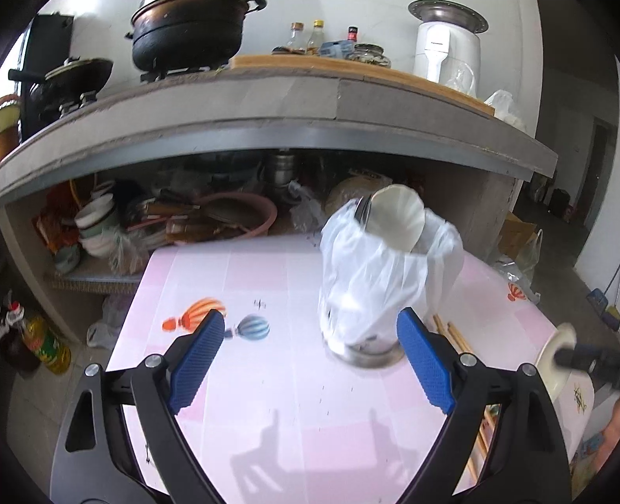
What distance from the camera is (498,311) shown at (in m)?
0.33

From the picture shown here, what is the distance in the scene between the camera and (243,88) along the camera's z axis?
0.23 metres

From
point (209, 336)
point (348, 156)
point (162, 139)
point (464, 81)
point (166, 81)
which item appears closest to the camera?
point (209, 336)

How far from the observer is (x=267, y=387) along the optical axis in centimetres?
23.3

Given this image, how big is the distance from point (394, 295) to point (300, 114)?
233mm

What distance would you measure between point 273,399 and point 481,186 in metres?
0.56

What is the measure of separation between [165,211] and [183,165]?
234 mm

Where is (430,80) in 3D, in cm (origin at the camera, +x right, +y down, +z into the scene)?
(33.8, -47.9, 48.5)

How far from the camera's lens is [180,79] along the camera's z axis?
20.8 cm

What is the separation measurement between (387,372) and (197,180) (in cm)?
68.6

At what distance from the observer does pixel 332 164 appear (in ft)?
2.44

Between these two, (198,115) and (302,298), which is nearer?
(198,115)

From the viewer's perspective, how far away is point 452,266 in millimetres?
189

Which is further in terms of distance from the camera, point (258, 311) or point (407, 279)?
point (258, 311)

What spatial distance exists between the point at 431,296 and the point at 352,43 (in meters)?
0.72

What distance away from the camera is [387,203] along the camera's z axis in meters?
0.23

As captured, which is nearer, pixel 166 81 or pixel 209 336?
pixel 209 336

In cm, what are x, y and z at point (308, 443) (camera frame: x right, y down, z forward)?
(-0.2, 18.9, 18.4)

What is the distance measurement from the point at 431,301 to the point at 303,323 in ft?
0.56

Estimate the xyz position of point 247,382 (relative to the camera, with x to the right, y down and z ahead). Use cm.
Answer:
(-7.0, 14.6, 23.6)

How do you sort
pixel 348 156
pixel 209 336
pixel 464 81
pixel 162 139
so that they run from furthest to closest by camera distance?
pixel 348 156 → pixel 464 81 → pixel 162 139 → pixel 209 336

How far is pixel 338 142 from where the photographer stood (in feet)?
1.09

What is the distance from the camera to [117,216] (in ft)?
1.72
